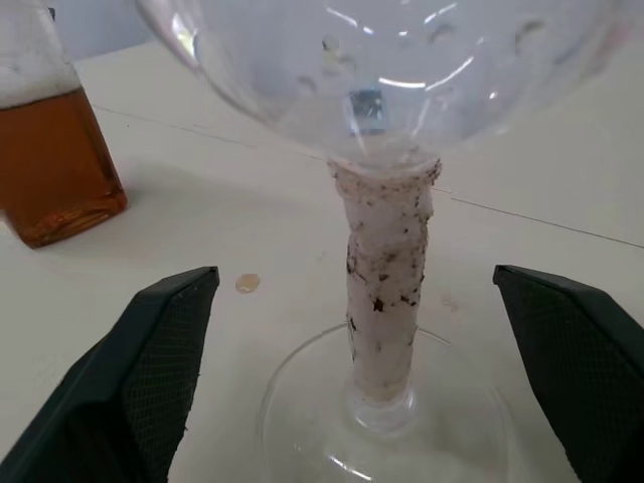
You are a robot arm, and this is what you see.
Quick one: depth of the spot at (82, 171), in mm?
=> 186
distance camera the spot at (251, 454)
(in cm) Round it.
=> 10
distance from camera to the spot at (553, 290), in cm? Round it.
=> 8
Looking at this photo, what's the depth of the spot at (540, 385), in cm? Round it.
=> 8
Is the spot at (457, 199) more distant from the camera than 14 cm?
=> Yes.
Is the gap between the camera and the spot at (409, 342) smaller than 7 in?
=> Yes.
